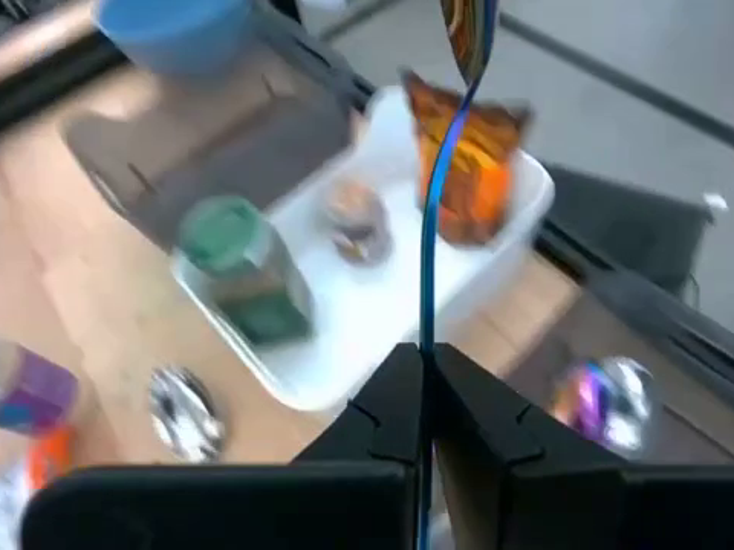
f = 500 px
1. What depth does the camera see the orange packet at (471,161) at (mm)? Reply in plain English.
The depth of the orange packet at (471,161) is 283 mm.
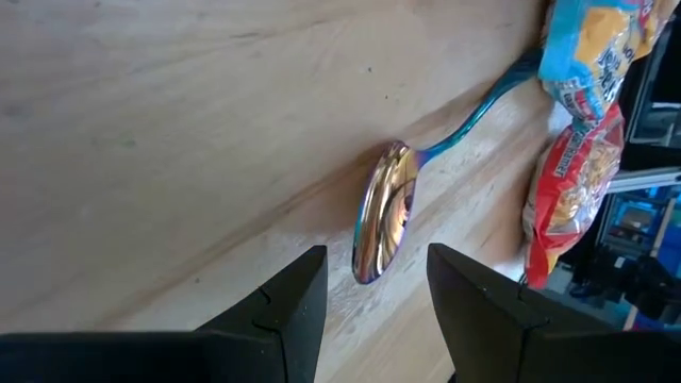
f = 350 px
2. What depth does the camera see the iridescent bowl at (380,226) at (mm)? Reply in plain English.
The depth of the iridescent bowl at (380,226) is 122 mm.
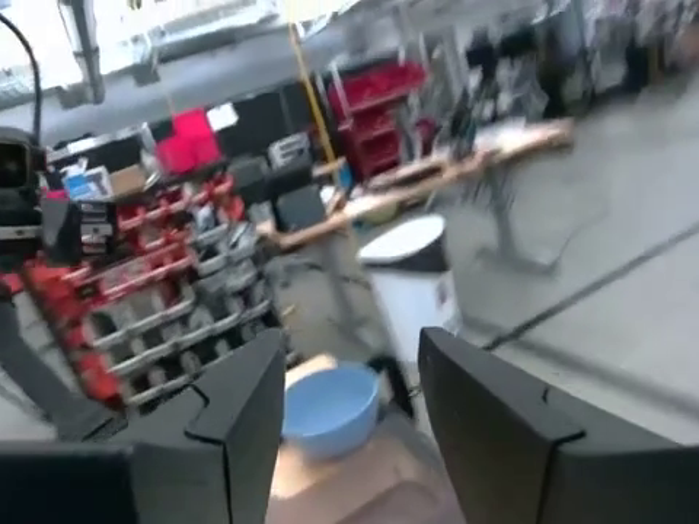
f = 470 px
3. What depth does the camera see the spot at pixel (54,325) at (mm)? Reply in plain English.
The depth of the spot at pixel (54,325) is 2264 mm.
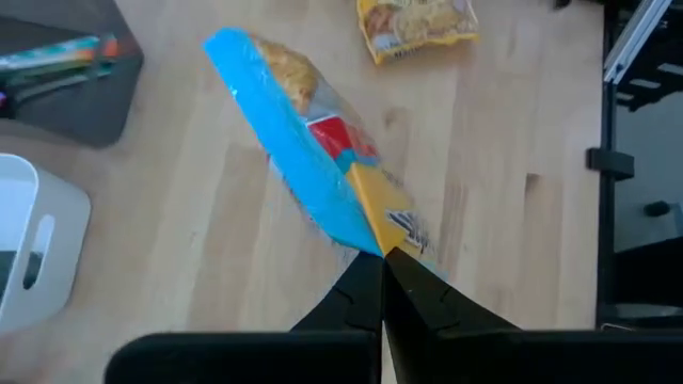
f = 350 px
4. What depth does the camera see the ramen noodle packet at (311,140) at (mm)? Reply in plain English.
The depth of the ramen noodle packet at (311,140) is 114 mm.
